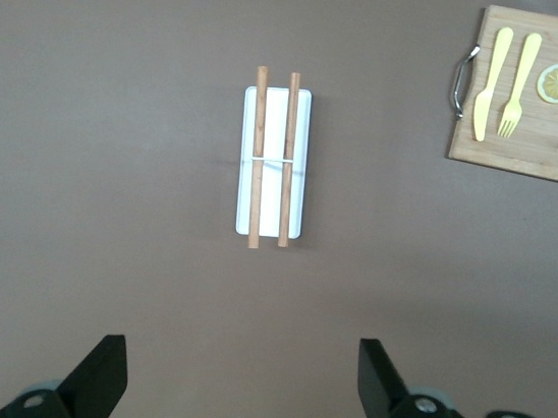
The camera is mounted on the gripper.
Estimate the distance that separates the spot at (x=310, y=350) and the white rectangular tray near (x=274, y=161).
Around 0.333 m
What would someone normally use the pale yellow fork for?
Picking up and eating food.
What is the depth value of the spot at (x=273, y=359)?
Around 0.674 m
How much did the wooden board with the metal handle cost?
Can't tell from the photo.
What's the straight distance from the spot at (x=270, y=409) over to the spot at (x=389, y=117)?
Around 0.534 m
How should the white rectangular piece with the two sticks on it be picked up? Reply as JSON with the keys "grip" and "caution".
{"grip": "hold the white piece by its long sides and keep it level", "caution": "don't tip it, as the sticks might slide off"}
